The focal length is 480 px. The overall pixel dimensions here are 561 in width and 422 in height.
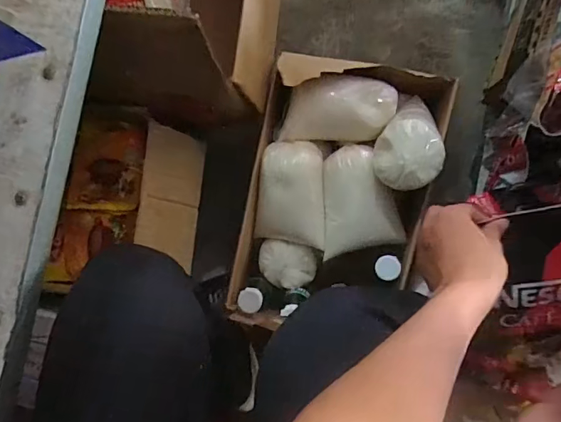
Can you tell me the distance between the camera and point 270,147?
2.387 feet

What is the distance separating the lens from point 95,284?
0.417 m

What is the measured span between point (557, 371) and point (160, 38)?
0.661 m

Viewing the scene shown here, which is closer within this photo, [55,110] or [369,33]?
[55,110]

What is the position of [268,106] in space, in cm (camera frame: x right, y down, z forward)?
(-1.9, -15.9, 72.8)

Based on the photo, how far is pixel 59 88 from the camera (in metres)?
0.399

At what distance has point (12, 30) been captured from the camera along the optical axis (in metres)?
0.415

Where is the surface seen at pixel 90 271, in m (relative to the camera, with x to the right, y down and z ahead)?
(-0.166, 0.053, 0.417)

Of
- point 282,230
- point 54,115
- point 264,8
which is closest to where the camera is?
point 54,115

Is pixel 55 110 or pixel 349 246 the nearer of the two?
pixel 55 110

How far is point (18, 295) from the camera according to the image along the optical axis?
1.269ft

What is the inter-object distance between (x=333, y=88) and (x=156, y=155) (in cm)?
28.0

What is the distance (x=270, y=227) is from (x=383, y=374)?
0.460 m

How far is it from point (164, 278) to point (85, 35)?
0.221 metres

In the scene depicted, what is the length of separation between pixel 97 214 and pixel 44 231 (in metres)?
0.296

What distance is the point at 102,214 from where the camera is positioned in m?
0.692

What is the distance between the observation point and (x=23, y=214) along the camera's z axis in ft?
1.280

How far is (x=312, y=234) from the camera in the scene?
740mm

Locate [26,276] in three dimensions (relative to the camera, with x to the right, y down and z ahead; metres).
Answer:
(-0.209, 0.054, 0.394)

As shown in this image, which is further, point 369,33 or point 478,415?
point 369,33

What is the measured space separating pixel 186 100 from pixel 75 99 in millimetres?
306

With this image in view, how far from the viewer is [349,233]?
0.719m

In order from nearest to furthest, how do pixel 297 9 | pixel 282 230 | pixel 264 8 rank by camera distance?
pixel 264 8
pixel 282 230
pixel 297 9
